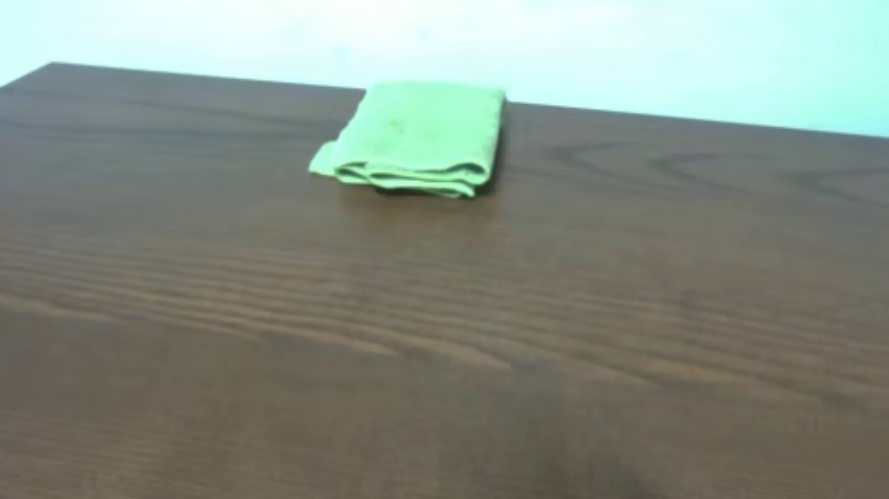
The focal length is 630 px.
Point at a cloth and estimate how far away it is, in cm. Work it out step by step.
Pixel: (419, 137)
Endpoints: (345, 127), (496, 145)
Span in the image = sqrt((496 - 345)**2 + (145 - 127)**2) = 152 px
Actual span ~ 11.6 cm
Distance = focal length * actual span / span in the image = 630 * 11.6 / 152 = 48.1 cm
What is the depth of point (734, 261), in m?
0.41
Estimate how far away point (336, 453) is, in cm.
28.4
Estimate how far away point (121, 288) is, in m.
0.36
